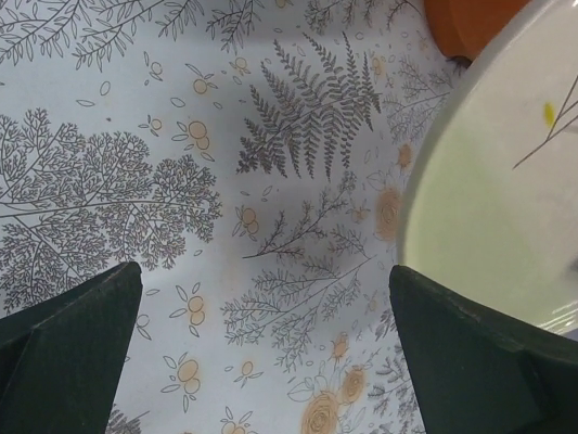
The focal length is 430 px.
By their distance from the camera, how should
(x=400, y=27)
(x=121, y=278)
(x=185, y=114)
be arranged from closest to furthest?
(x=121, y=278) → (x=185, y=114) → (x=400, y=27)

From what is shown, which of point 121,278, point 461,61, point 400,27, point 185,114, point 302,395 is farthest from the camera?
point 461,61

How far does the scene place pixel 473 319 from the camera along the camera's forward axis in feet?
0.31

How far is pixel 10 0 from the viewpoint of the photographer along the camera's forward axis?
16.8cm

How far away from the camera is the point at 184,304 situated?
0.23 meters

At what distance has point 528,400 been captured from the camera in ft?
0.23

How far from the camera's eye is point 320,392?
0.31 meters

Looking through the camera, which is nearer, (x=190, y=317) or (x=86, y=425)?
(x=86, y=425)

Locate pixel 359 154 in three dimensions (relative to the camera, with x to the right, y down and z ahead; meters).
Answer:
(0.054, -0.048, 0.333)

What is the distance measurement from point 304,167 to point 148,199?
11.6cm

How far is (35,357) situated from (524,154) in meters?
0.18

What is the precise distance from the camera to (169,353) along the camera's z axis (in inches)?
8.76

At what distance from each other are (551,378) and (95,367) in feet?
0.34

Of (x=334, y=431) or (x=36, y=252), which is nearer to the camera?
(x=36, y=252)

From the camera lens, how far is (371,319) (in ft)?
1.15

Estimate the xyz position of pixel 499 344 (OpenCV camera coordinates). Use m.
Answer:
(0.040, 0.024, 0.081)

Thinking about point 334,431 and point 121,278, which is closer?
point 121,278

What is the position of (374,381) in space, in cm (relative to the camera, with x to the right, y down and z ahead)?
(7.2, 13.7, 35.6)

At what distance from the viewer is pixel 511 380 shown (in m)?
0.08

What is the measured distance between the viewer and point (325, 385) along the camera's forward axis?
31.3cm

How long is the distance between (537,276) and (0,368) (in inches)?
9.24

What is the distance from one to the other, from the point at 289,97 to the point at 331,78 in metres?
0.05

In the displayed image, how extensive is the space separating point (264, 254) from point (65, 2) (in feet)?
0.55
